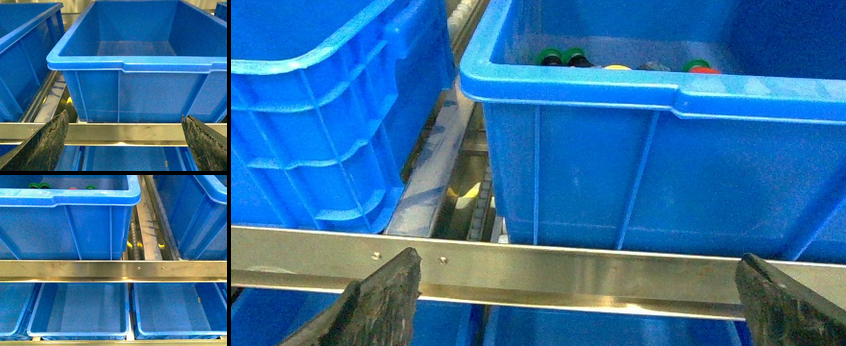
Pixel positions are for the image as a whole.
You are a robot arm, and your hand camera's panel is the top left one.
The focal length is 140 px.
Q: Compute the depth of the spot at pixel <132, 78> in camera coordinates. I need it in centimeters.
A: 21.8 centimeters.
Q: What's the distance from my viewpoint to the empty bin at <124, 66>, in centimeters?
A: 18.9 centimeters.
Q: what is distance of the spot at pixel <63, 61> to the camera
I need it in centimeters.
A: 19.6 centimeters.
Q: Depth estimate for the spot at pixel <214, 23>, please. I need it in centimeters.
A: 33.2 centimeters.
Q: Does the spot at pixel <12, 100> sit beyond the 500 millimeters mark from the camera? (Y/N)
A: N.
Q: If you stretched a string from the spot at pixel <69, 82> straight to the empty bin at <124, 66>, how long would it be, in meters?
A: 0.099 meters.
